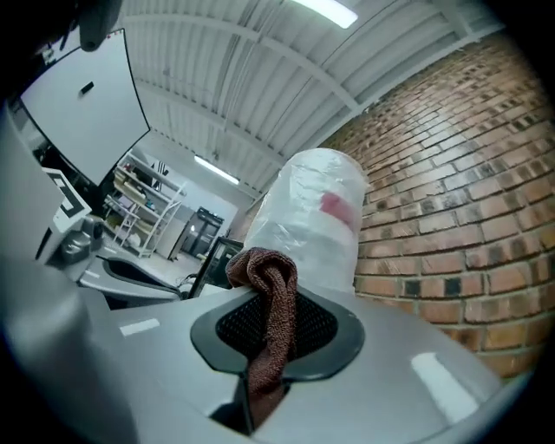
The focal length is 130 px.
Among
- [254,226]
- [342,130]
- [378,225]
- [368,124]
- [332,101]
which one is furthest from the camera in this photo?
[332,101]

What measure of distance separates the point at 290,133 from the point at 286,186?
6.854ft

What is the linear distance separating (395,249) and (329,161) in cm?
33.8

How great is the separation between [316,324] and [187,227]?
4.797 m

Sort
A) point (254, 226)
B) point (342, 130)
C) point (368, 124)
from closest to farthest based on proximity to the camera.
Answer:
point (254, 226), point (368, 124), point (342, 130)

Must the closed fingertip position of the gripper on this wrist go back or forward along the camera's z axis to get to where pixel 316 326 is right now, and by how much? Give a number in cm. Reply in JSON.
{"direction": "back", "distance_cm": 4.1}

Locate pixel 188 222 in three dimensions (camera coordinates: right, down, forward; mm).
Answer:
(-2953, 99, 3788)

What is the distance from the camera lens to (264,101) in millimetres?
1505

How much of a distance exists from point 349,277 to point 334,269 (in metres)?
0.055

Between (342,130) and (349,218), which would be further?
(342,130)

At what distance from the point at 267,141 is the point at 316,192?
2369 mm

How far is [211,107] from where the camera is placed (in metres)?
1.718

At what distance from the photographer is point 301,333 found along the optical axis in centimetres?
7.6

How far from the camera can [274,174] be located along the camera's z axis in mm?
2845

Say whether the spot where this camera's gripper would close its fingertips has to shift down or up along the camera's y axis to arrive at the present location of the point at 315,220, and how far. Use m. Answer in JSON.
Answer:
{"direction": "up", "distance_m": 0.051}

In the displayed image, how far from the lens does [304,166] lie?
0.967 ft

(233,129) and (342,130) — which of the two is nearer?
(342,130)

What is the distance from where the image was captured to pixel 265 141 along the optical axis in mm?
2185

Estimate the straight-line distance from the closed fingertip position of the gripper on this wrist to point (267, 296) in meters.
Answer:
0.029

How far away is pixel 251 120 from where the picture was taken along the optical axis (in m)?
1.839

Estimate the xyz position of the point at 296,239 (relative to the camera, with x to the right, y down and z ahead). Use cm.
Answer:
(2.7, 3.3, 20.9)

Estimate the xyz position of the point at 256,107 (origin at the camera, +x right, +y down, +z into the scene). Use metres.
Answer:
(-0.346, -1.697, 1.611)

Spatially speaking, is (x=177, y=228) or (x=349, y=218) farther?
(x=177, y=228)

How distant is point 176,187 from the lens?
2845 mm

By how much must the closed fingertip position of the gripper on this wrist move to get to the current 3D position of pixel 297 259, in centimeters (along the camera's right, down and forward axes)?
(3.5, 0.8, 8.6)

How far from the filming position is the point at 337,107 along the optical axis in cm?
129.6

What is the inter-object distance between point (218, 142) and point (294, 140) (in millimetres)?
1635
